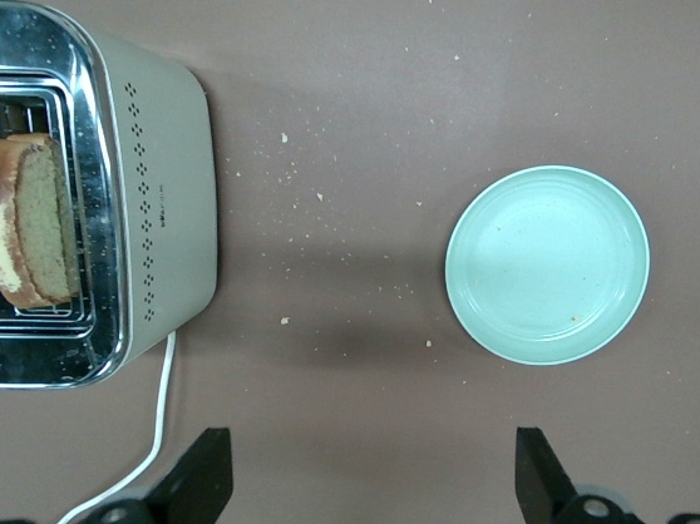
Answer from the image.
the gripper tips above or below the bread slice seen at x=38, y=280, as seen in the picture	below
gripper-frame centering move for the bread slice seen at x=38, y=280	left: 20.2 cm and up: 3.8 cm
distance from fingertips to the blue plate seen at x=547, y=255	36.3 cm
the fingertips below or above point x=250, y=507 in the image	above
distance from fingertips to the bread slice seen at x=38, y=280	23.6 cm
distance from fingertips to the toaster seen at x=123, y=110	27.5 cm
